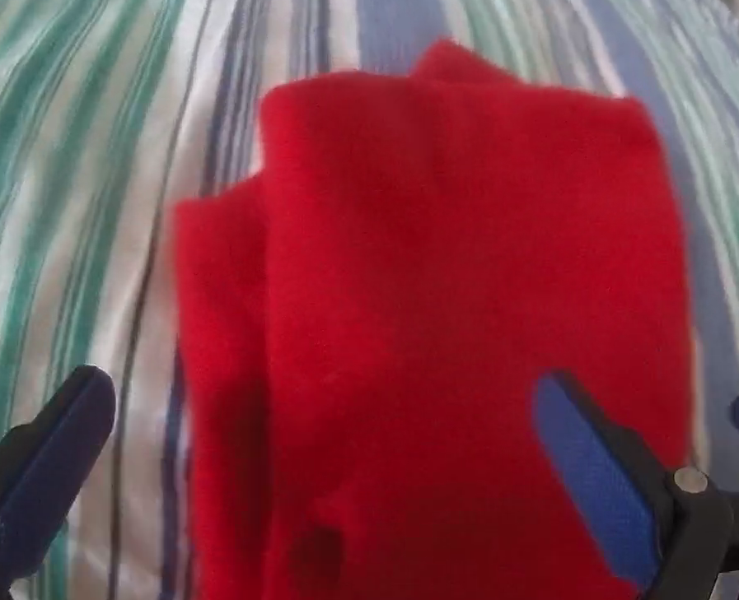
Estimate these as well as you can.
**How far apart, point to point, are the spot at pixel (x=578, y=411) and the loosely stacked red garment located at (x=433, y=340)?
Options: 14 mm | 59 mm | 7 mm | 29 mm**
59 mm

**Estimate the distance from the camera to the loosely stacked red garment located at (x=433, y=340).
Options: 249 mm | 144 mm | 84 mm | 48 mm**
144 mm

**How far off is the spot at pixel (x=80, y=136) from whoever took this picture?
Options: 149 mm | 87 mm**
149 mm

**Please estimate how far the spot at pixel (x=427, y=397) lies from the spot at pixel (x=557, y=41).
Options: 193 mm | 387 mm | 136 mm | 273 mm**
273 mm

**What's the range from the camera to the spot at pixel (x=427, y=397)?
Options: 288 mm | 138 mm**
138 mm

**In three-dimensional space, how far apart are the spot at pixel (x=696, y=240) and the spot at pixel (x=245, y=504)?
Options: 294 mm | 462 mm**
294 mm

